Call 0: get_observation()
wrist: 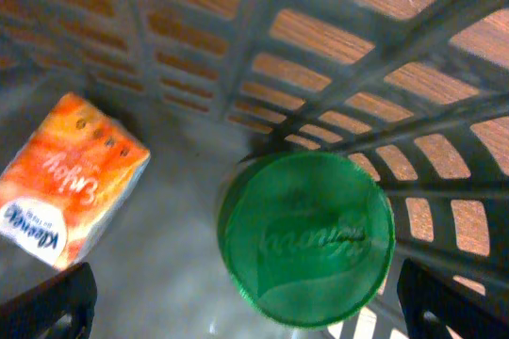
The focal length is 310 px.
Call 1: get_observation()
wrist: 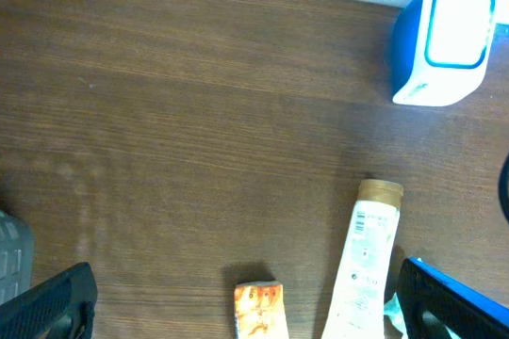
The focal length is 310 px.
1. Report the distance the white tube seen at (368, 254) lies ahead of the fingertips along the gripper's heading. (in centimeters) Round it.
19 centimetres
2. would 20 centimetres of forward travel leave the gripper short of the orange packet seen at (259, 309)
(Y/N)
N
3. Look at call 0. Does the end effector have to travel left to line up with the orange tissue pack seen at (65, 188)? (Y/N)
Y
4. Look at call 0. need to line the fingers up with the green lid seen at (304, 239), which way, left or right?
right
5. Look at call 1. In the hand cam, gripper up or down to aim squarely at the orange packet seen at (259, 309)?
down
